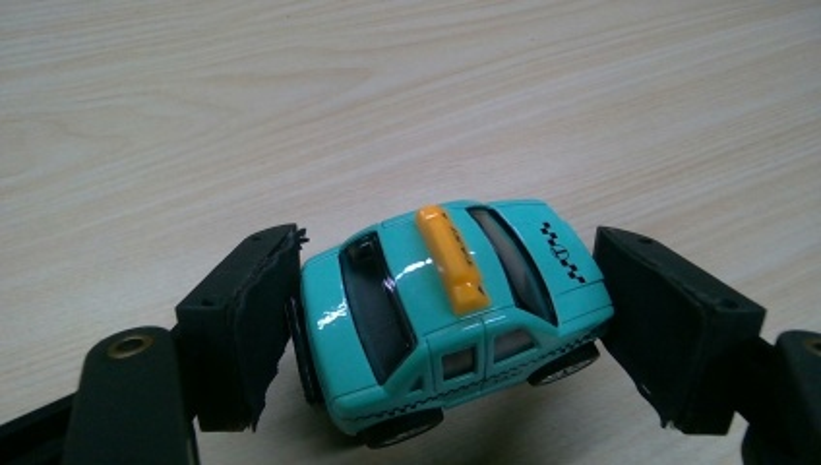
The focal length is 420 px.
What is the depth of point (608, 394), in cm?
11.2
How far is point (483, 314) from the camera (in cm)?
6.5
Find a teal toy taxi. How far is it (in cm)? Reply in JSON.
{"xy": [456, 310], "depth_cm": 6.3}
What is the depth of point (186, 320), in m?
0.062
